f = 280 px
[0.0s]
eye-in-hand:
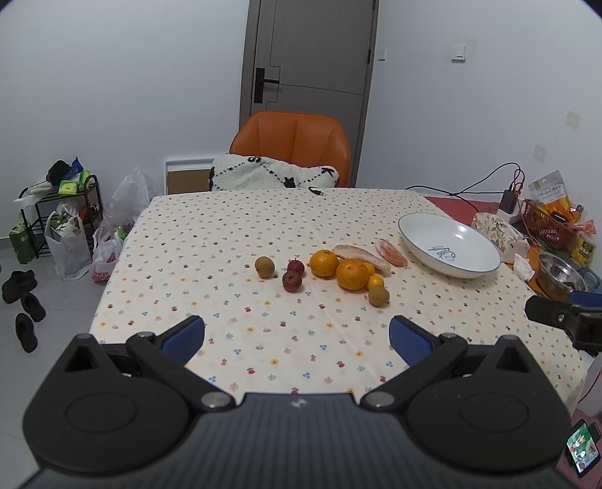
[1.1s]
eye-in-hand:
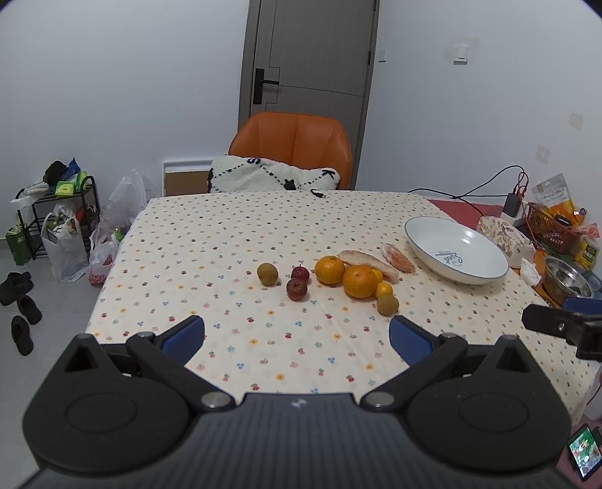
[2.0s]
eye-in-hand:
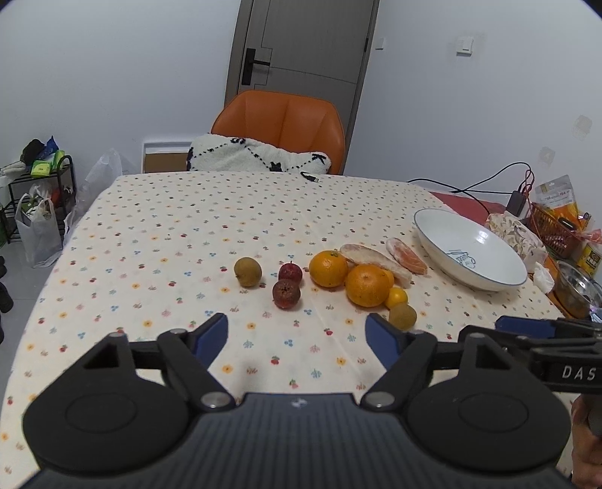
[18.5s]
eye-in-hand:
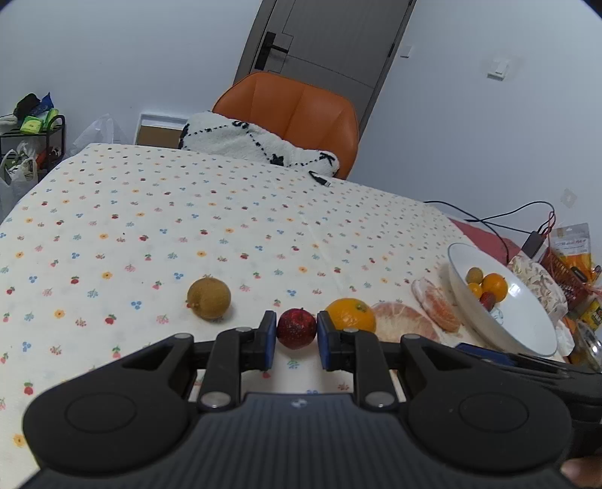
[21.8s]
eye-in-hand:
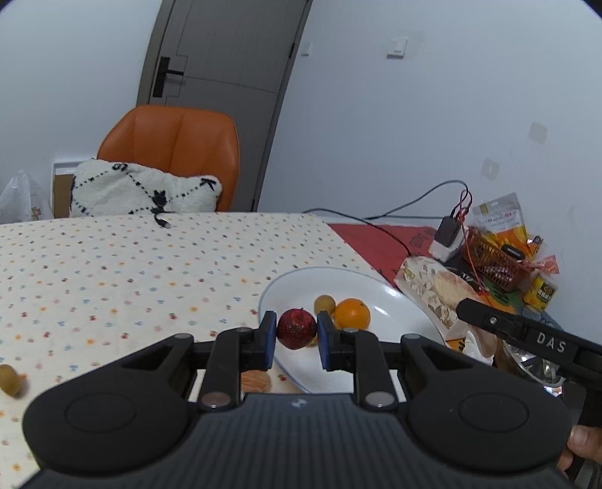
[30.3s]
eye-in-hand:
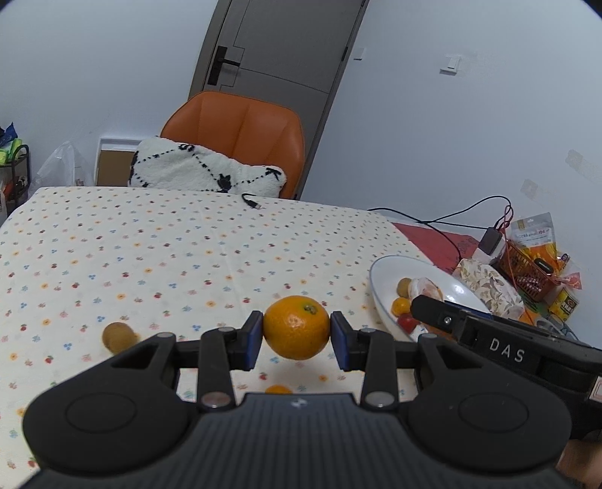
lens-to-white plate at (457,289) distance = 36.5 centimetres
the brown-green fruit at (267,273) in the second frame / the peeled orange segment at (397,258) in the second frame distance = 19.9 centimetres
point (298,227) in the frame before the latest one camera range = 52.1 centimetres
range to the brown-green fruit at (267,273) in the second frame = 34.0 centimetres
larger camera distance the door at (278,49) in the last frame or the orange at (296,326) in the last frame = the door
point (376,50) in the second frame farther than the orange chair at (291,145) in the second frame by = 45.5 centimetres
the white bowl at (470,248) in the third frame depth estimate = 40.8 centimetres
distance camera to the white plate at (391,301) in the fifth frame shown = 33.0 centimetres
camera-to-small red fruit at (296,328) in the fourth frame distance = 14.5 centimetres
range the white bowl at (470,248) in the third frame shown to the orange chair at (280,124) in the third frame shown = 78.8 centimetres
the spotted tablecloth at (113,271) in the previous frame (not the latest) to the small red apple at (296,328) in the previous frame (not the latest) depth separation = 14.8 centimetres
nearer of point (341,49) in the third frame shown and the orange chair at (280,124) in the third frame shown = the orange chair at (280,124) in the third frame shown
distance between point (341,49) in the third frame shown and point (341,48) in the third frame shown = 0.6 centimetres
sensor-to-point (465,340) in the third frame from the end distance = 23.5 centimetres
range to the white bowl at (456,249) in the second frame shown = 47.0 centimetres
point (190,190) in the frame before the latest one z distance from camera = 72.0 centimetres
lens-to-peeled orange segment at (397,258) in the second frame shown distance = 40.4 centimetres
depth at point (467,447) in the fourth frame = 3.8 centimetres
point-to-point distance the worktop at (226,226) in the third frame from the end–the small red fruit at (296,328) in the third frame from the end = 15.1 centimetres
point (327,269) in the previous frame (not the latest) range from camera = 34.2 centimetres
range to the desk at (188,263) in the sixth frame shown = 29.0 centimetres
